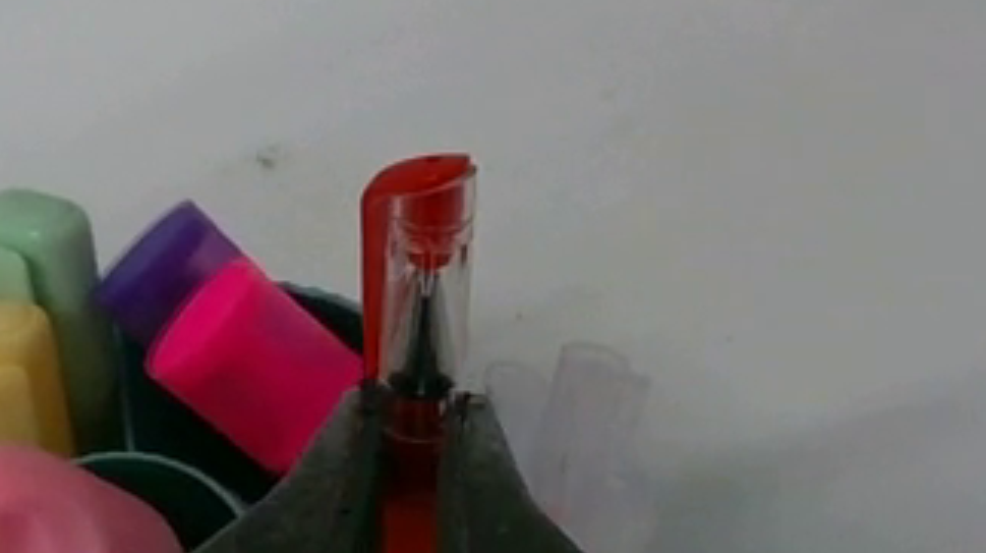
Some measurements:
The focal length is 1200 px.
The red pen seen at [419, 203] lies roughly 0.032 meters from the fingertips.
